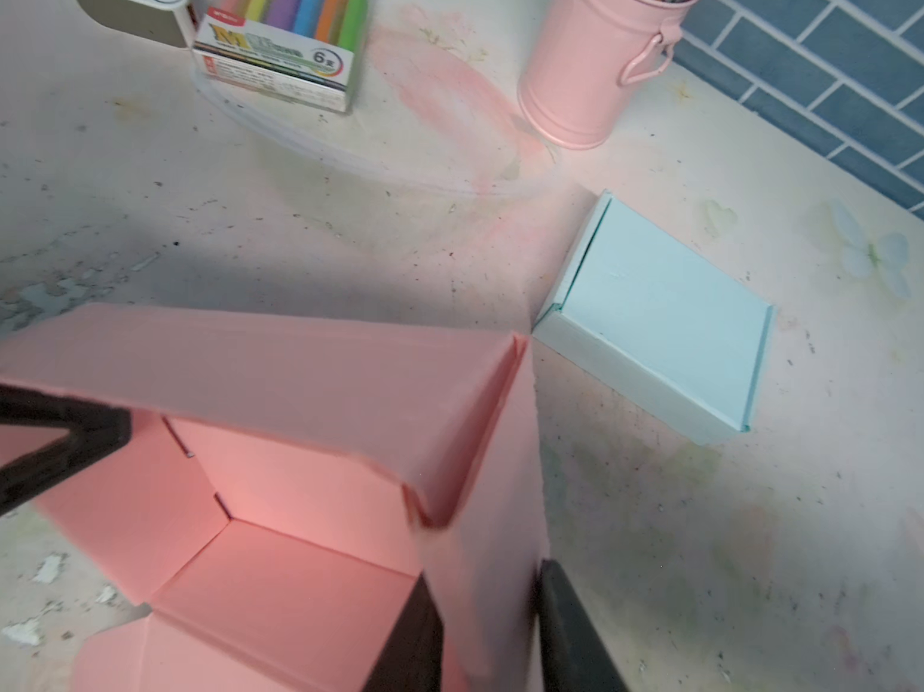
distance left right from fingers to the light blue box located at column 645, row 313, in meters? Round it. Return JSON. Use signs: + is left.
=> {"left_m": -0.11}
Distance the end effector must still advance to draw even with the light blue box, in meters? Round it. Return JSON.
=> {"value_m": 0.19}
